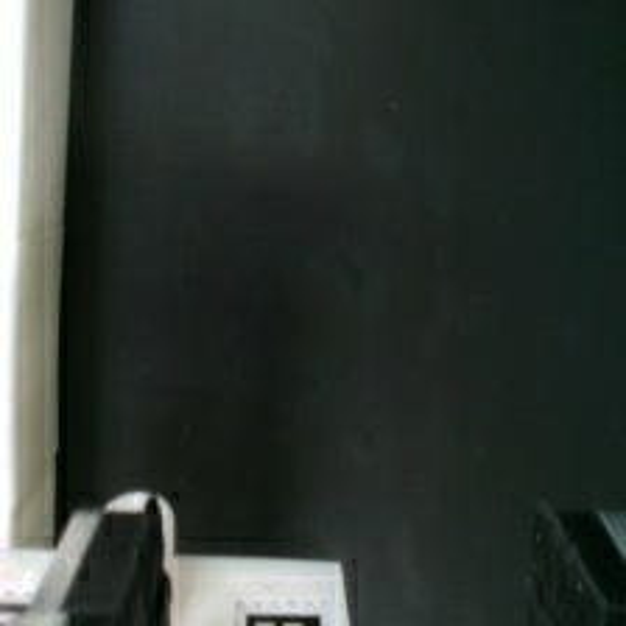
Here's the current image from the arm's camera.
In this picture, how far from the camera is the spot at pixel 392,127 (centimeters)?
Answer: about 17.4 cm
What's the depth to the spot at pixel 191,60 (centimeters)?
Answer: about 16.6 cm
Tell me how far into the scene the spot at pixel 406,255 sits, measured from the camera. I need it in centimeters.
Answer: about 18.0 cm
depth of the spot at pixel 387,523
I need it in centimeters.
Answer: about 19.0 cm
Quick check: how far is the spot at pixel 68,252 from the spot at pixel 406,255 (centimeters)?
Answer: about 13.2 cm
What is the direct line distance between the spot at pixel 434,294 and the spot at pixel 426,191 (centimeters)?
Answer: about 2.4 cm
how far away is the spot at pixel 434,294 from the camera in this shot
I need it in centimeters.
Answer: about 18.2 cm
